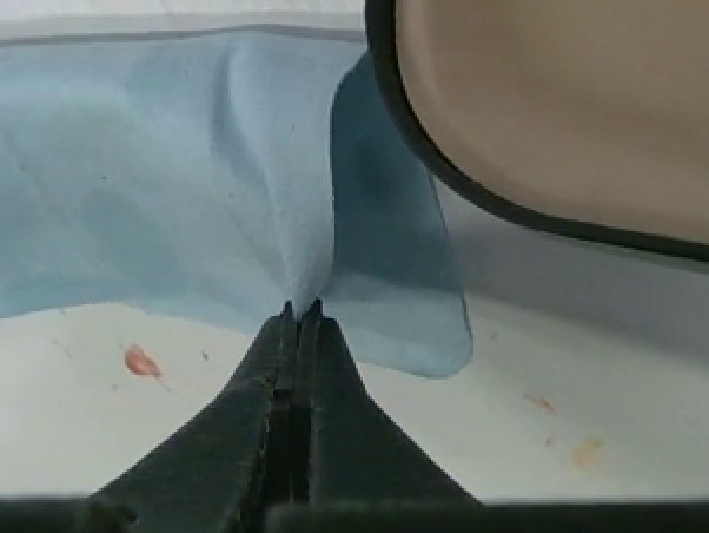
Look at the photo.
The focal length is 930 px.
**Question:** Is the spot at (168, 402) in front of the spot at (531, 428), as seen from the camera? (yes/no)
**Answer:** no

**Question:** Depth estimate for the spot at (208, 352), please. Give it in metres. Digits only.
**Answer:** 0.210

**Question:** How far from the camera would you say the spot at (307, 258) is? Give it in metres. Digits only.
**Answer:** 0.141

